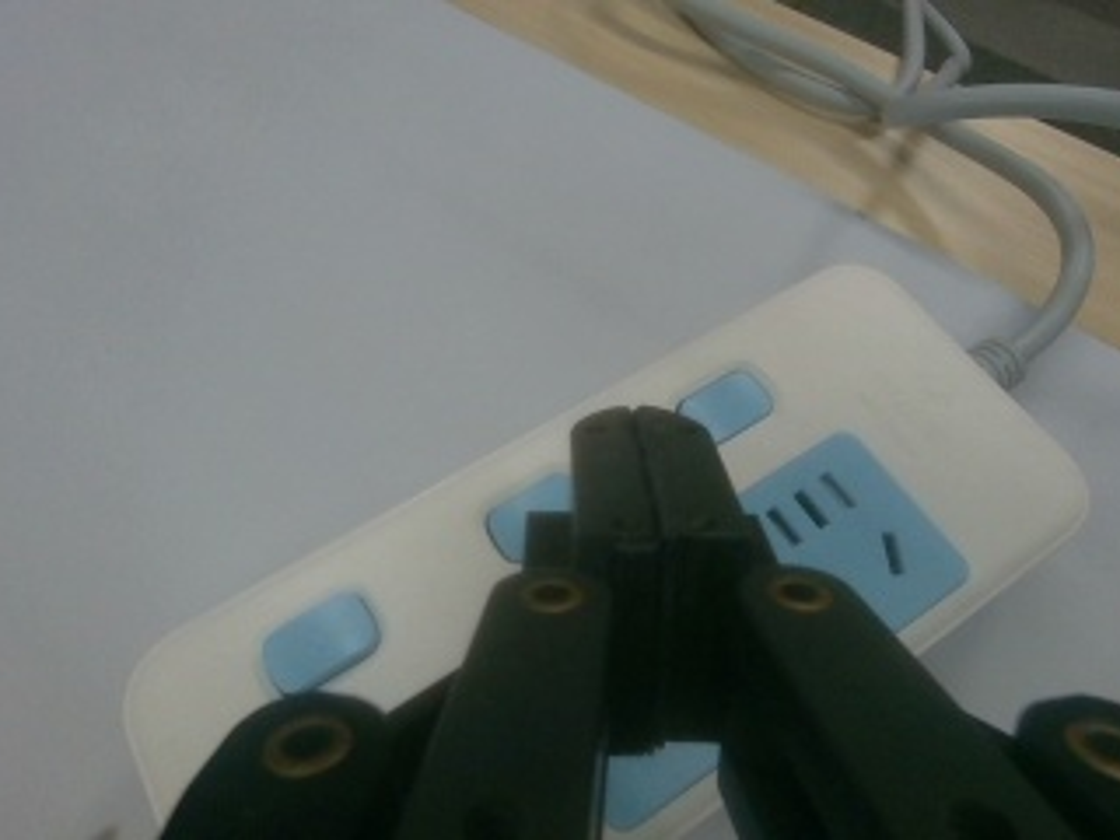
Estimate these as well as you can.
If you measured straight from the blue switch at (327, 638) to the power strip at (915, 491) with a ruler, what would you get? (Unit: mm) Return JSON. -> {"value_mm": 108}
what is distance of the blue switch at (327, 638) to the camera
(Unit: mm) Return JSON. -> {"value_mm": 126}
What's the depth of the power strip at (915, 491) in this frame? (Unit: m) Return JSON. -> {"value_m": 0.140}
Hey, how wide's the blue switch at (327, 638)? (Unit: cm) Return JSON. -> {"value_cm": 1.2}
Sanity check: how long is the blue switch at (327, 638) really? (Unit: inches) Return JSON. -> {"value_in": 0.8}
